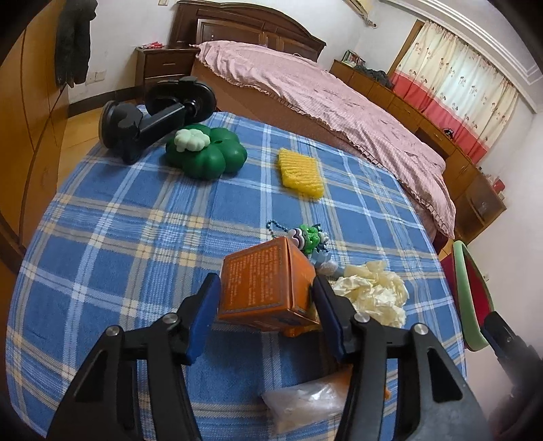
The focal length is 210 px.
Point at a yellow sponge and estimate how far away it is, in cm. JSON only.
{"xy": [300, 175], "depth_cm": 25.2}
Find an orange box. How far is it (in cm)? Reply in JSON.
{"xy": [266, 281], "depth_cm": 10.4}
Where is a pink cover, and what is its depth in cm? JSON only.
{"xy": [300, 94], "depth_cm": 88.1}
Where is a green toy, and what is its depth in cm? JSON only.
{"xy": [225, 155], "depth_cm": 21.7}
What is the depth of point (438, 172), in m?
0.934
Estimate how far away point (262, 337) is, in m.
0.137
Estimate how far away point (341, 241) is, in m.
0.225
